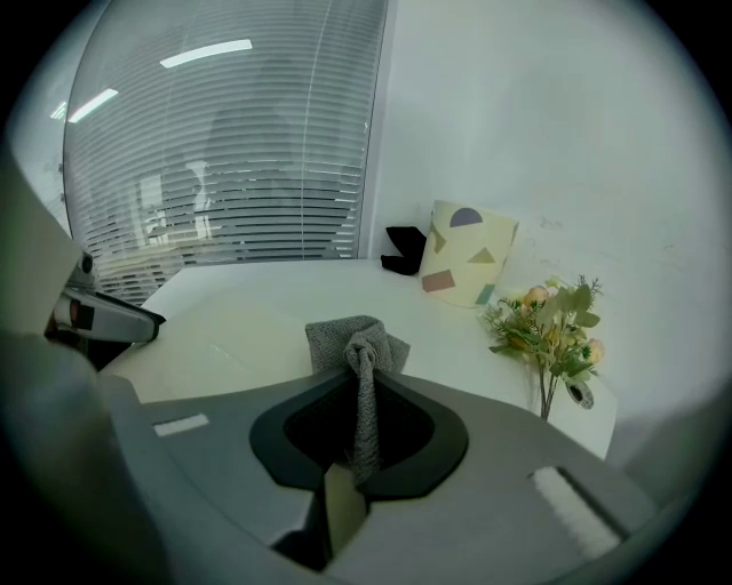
Is it point <408, 320> or the cloth seen at <356, 338> that's closer to the camera? Use a full sentence.
In the comparison between point <408, 320> and the cloth seen at <356, 338>, the closer to the camera is the cloth seen at <356, 338>.

What is the distance between the camera and point <206, 279>? Measure in cm. Tell me briefly.
The z-distance from the camera to point <206, 279> is 31.8 cm.

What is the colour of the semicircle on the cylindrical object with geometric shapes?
The semicircle is purple.

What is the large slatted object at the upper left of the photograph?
It is a window blind.

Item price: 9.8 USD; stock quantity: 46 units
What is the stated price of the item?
9.8 USD

Assess if point <286, 281> is at a larger distance from the camera than point <363, 327>.
Yes.

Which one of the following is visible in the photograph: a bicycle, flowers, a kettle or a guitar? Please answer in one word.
Flowers

What depth does the camera see point <396, 217> at? Measure in cm. Tell me briefly.
The depth of point <396, 217> is 45.5 cm.

